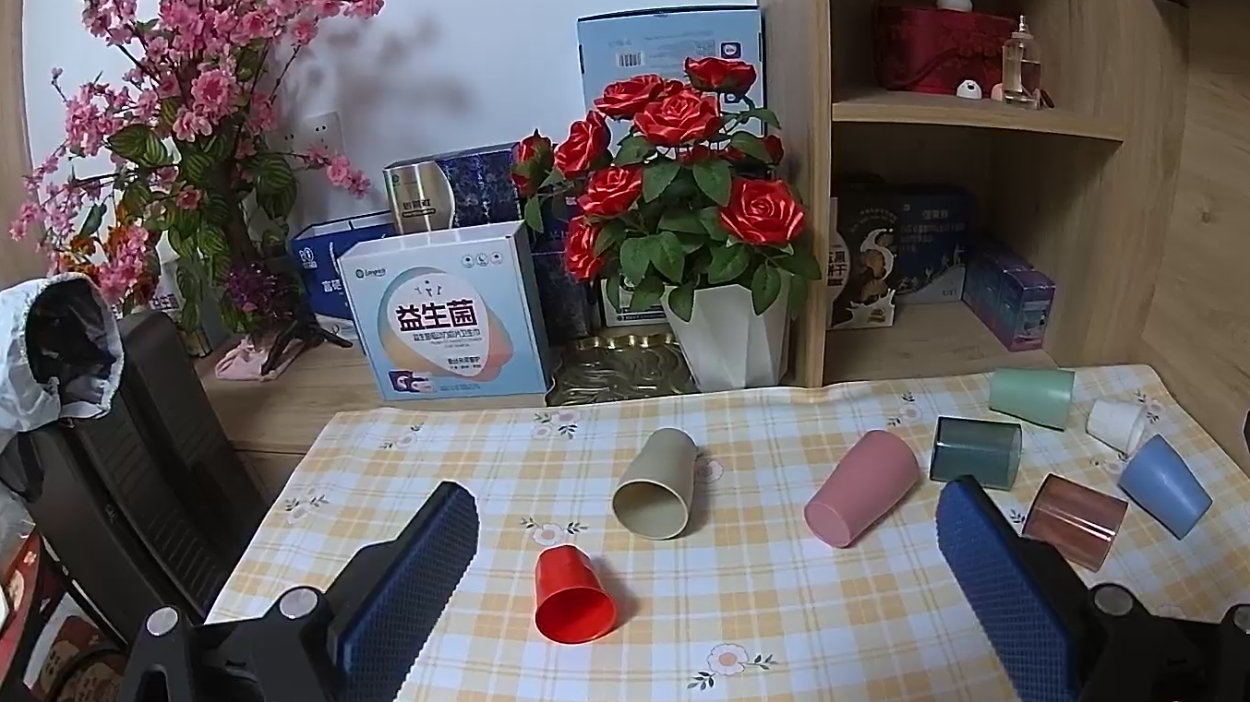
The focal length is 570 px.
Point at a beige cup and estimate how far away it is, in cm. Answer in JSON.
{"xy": [658, 516], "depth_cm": 53.3}
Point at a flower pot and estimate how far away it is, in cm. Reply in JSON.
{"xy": [735, 350], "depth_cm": 68.0}
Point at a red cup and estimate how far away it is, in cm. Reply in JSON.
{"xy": [576, 612], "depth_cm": 42.6}
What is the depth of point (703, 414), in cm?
68.4
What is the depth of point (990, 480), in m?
0.517
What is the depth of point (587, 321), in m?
0.913
